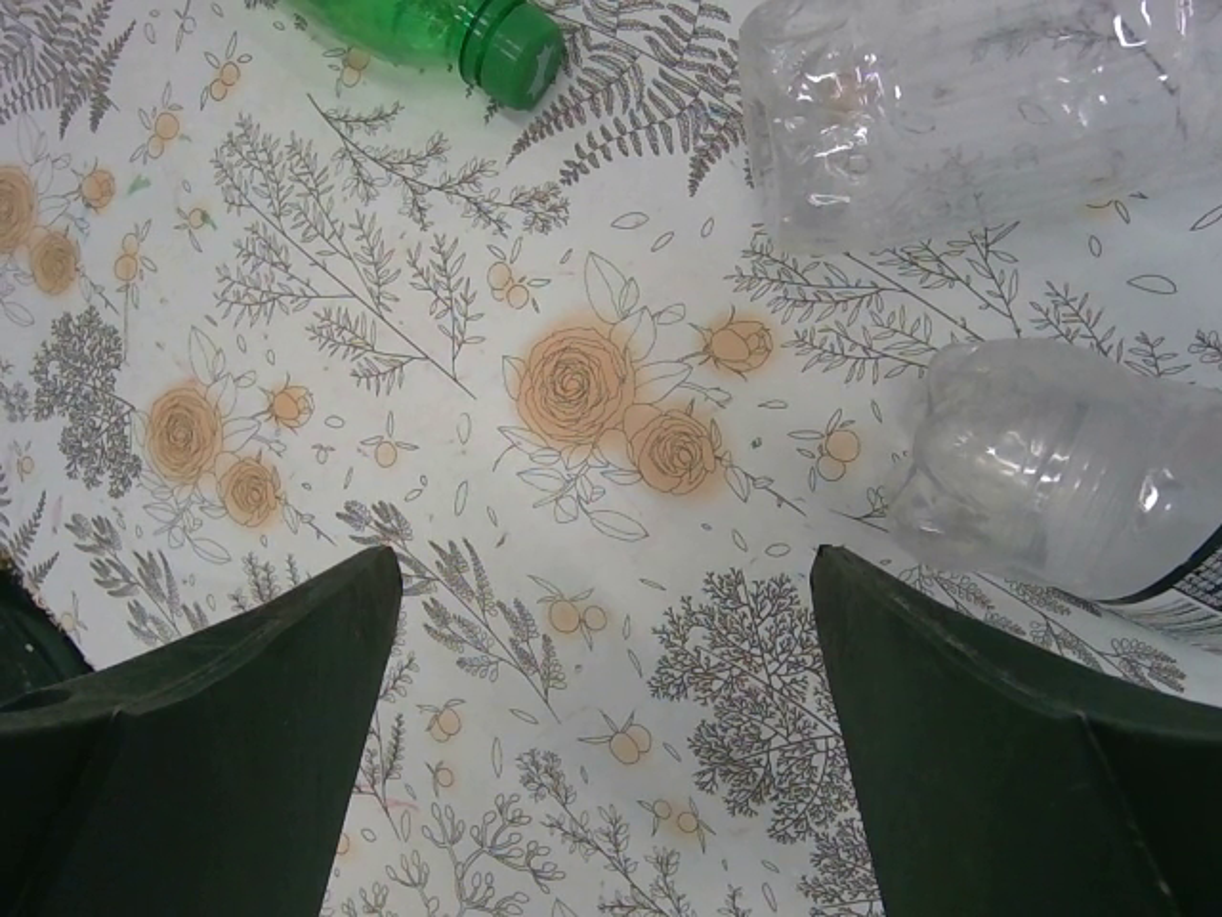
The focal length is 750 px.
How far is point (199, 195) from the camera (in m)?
0.302
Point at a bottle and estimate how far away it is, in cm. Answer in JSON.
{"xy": [1062, 469], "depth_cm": 15.7}
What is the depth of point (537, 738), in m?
0.257
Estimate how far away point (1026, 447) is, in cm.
15.9
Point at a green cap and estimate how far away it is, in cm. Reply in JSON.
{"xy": [516, 58], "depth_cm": 23.0}
